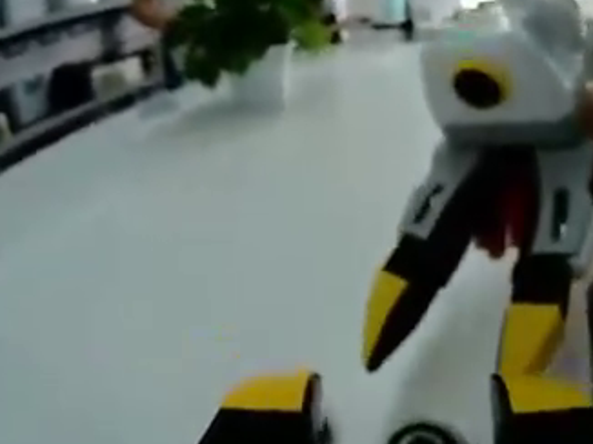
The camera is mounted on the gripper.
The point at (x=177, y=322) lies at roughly 27.7 centimetres from the camera.
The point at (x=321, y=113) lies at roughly 70.2 centimetres from the camera.
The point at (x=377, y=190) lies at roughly 40.4 centimetres from the camera.
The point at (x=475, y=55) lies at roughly 13.8 centimetres from the camera.
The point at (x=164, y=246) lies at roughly 37.5 centimetres from the camera.
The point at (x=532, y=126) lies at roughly 14.9 centimetres from the camera.
